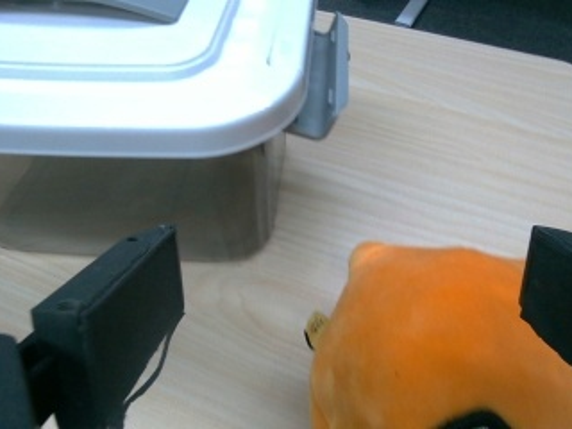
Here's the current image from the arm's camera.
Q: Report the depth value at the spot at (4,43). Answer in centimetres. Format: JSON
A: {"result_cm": 16.9}
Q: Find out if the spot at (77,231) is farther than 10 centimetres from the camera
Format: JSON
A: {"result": true}
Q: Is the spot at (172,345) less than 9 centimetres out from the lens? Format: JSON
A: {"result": false}
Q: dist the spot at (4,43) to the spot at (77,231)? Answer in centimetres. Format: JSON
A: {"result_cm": 10.2}
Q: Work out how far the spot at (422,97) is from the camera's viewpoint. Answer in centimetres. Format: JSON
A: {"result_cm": 34.8}
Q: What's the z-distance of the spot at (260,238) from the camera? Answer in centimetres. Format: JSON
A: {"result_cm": 24.5}
